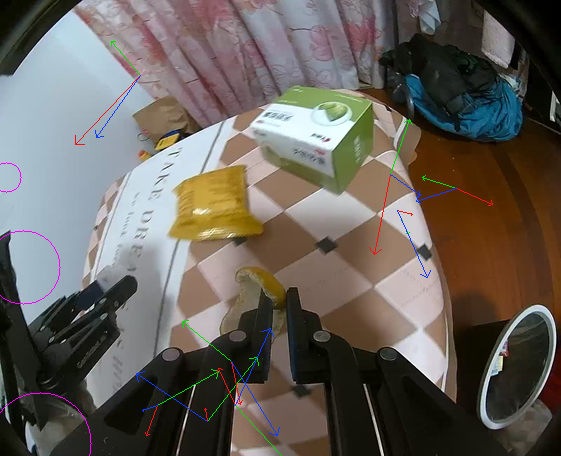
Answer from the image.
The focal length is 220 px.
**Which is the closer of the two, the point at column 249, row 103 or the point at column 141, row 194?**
The closer one is the point at column 141, row 194.

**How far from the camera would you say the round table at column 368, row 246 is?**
Its depth is about 161 millimetres.

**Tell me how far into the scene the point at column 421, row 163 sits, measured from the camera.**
The point at column 421, row 163 sits about 607 millimetres away.

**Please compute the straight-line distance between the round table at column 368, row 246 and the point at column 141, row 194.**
It comes to 343 millimetres.

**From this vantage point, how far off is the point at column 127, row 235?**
About 280 millimetres.

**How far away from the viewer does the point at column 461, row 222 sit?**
Maybe 498 millimetres.

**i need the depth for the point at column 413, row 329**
Roughly 127 millimetres.

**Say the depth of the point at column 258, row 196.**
Approximately 214 millimetres.

